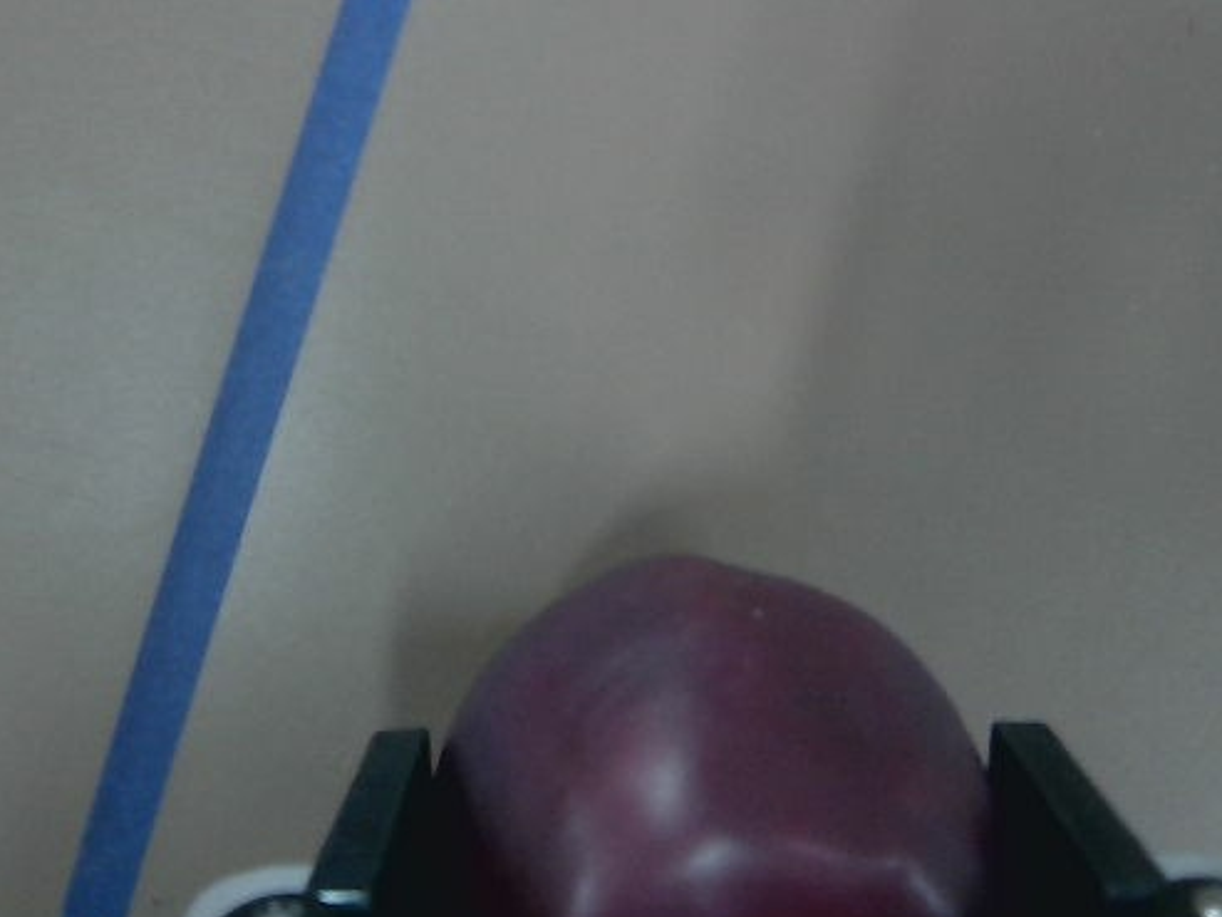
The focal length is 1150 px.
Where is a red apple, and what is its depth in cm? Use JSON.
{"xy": [700, 762], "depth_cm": 12.5}
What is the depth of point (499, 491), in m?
0.188
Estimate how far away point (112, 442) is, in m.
0.180
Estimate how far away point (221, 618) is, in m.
0.183
